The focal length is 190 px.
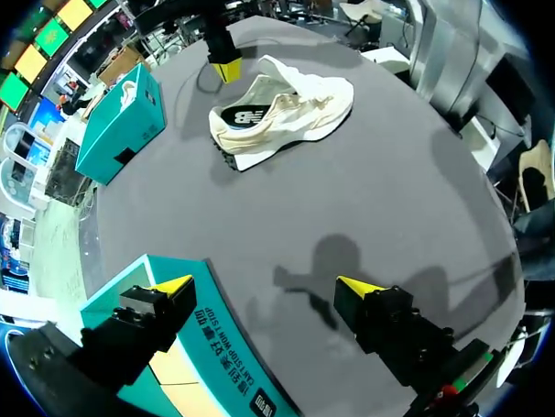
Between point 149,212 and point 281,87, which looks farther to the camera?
point 149,212

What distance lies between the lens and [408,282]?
0.243 m

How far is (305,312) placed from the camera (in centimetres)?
26.6

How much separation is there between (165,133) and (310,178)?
41.9 cm

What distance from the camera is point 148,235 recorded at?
14.22 inches

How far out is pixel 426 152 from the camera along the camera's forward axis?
29.2cm

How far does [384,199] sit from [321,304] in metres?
0.198

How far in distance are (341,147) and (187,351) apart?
1.266ft

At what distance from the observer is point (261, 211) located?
0.326 metres

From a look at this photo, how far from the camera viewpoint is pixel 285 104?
262 millimetres

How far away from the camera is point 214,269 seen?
311mm

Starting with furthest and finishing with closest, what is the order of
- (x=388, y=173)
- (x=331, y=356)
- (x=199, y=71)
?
(x=199, y=71)
(x=388, y=173)
(x=331, y=356)

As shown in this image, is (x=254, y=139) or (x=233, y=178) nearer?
(x=254, y=139)

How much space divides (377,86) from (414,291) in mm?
449

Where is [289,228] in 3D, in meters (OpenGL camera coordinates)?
(0.020, -0.032, -0.308)

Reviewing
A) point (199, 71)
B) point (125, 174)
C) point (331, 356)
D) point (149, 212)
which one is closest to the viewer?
point (331, 356)

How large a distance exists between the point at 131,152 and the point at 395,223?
671 mm

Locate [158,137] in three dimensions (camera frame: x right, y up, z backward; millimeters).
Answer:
(-335, 204, -449)

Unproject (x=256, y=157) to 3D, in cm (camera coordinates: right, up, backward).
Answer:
(-3.7, 9.3, -34.1)

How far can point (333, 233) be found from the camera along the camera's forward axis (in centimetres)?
29.2

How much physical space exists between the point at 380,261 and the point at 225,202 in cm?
28.3

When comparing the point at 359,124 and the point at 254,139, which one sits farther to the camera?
the point at 359,124

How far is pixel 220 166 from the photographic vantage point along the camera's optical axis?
1.212 feet
